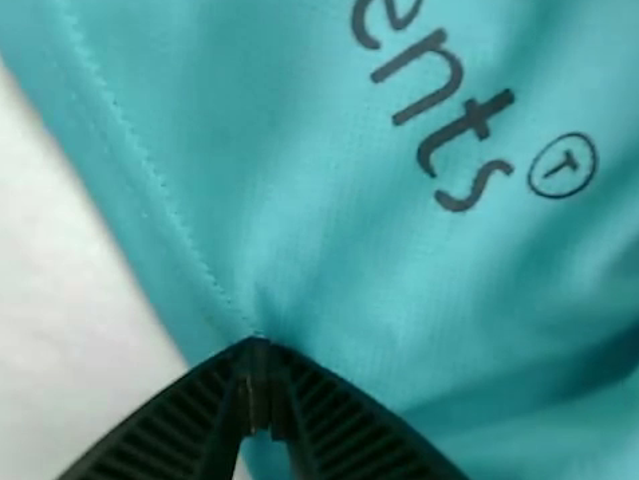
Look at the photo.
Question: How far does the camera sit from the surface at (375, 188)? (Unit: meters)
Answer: About 0.113m.

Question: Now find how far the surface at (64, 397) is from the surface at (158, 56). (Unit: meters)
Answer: approx 0.073m

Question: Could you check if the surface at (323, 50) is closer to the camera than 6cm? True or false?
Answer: False.

